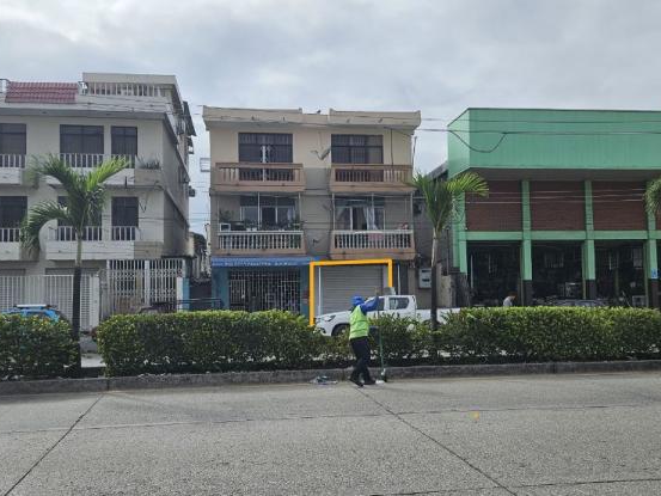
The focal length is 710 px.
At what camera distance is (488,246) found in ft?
105

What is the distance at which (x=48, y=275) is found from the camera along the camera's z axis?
24.1 meters

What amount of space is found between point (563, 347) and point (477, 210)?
50.6 feet

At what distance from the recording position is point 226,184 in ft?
89.9

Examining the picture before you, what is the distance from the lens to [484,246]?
3215 centimetres

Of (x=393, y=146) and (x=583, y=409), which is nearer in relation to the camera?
(x=583, y=409)

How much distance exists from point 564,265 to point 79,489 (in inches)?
1202

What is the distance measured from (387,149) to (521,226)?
20.7 feet

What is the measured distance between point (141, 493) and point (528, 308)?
9.83 metres

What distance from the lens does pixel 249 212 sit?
28.4m

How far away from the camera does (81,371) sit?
13.0 meters

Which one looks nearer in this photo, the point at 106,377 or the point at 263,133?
the point at 106,377

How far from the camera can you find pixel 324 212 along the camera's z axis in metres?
28.8

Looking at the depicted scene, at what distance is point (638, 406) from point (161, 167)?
21751 mm

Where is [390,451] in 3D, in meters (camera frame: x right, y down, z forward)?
(0.58, 1.98, 6.87)

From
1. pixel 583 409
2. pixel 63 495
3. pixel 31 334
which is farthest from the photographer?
pixel 31 334

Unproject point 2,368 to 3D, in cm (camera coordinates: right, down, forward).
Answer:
(-543, 200, 1207)

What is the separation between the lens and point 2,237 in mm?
26834

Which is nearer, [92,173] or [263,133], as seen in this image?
[92,173]

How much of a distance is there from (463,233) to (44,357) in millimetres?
19089

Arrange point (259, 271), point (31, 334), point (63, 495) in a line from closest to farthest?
point (63, 495), point (31, 334), point (259, 271)

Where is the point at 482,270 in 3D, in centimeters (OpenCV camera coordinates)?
(727, 108, 3357)

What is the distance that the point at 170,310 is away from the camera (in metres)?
22.5
